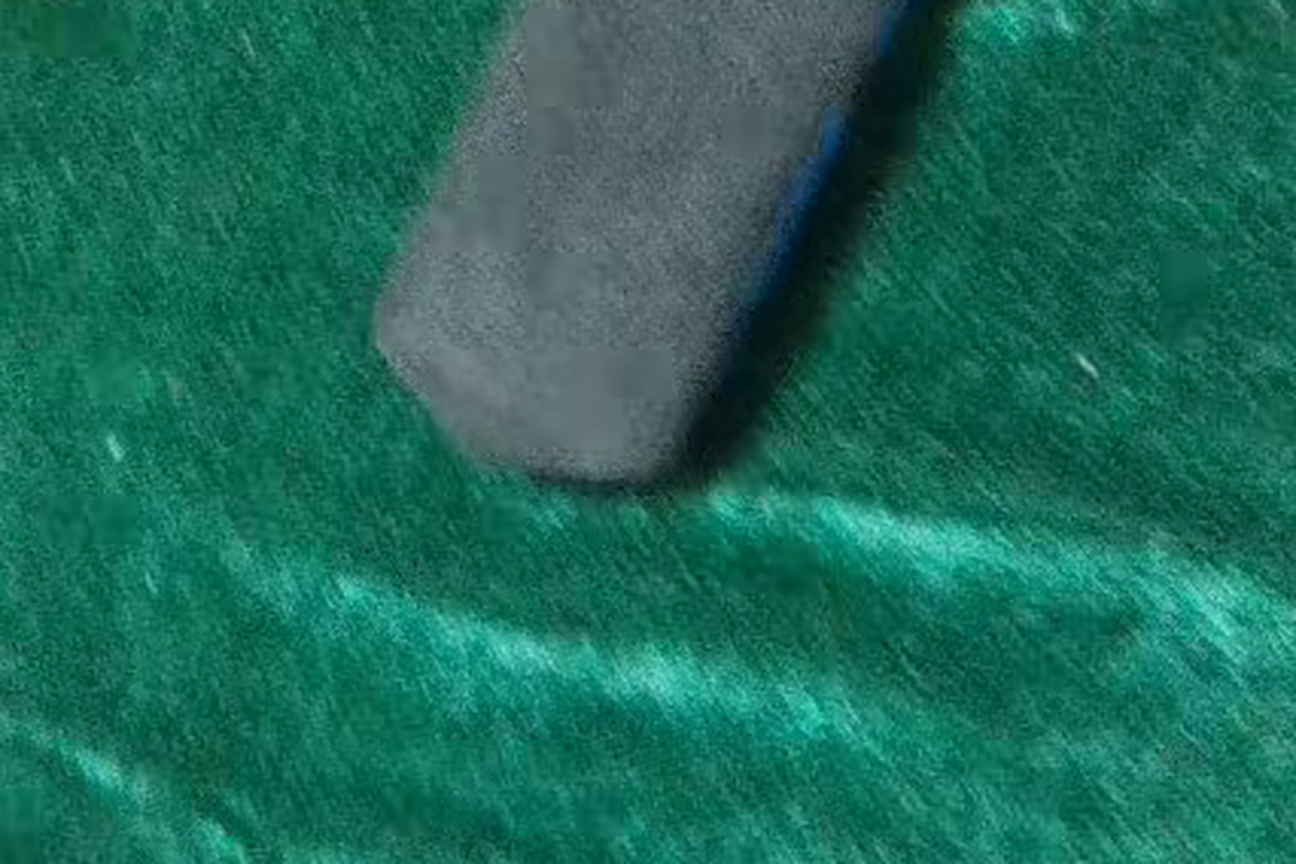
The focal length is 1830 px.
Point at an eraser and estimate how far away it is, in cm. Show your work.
Pixel: (667, 114)
Edges: (502, 43), (813, 182)
Size in pixels = √((813 - 502)² + (182 - 43)²) = 341 px
Real size ≈ 5.3 cm
Depth = focal length · real size / size in pixels = 1830 · 5.3 / 341 = 28.4 cm
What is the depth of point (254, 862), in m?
0.351
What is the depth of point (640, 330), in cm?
28.8
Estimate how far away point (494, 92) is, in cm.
28.7
